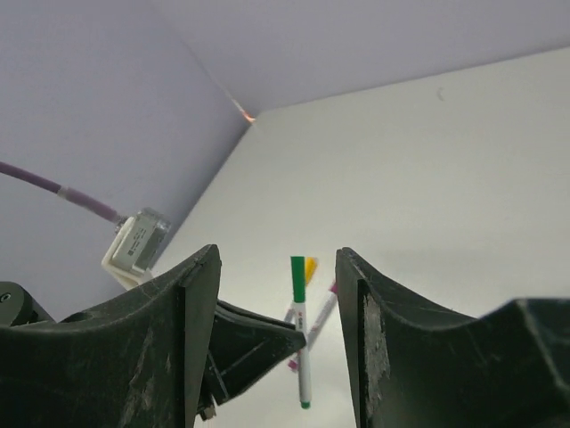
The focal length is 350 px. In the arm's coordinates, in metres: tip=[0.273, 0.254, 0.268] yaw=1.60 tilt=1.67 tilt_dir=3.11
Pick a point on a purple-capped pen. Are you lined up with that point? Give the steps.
Purple-capped pen: at (313, 336)
Where the gripper would land if lowered vertically: (450, 413)
Offset right in the picture ≈ -0.127 m
Offset up in the picture ≈ 0.102 m
Picture right, in the arm's axes = (cos(yaw), sin(yaw)) = (cos(1.60), sin(1.60)) = (-0.029, 1.000)
Picture up, in the arm's axes = (-sin(yaw), cos(yaw)) = (-1.000, -0.029)
Move = offset right × picture right + offset up × picture up = -0.127 × (-0.029, 1.000) + 0.102 × (-1.000, -0.029) = (-0.098, -0.130) m
Target = tip + move = (0.273, 0.254) + (-0.098, -0.130) = (0.175, 0.124) m
Distance to move = √((-0.098)² + (-0.130)²) = 0.163 m
Lined up (within 0.02 m)? 0.163 ≥ 0.02, so no
